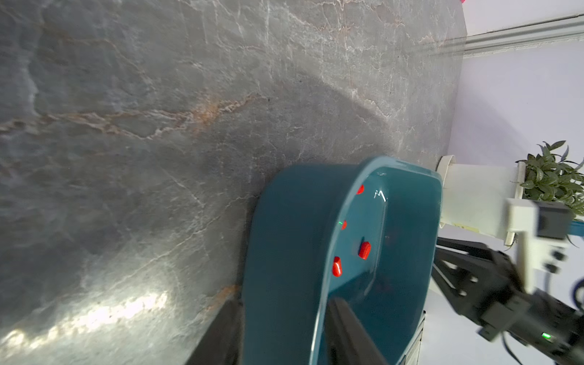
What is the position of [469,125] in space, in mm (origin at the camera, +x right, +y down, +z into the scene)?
(460, -140, 658)

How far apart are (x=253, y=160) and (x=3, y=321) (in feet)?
0.378

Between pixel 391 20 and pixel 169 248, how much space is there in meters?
0.299

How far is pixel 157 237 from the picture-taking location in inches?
4.37

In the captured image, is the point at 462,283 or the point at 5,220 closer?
the point at 5,220

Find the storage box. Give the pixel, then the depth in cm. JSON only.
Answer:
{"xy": [280, 242], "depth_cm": 12.4}

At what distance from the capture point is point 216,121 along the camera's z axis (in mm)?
125

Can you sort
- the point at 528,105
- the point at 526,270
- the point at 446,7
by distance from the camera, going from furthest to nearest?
the point at 528,105 → the point at 446,7 → the point at 526,270

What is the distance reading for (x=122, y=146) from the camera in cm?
9.4

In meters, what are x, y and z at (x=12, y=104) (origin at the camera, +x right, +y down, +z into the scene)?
(-0.087, -0.023, 0.071)

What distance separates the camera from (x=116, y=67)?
89 mm

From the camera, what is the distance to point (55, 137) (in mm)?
79

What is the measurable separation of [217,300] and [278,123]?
0.354 ft

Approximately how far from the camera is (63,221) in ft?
0.278

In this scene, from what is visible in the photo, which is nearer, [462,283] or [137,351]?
[137,351]

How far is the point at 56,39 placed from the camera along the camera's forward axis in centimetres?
7.6

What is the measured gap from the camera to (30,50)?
2.83 inches

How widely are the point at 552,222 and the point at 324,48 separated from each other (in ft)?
0.904
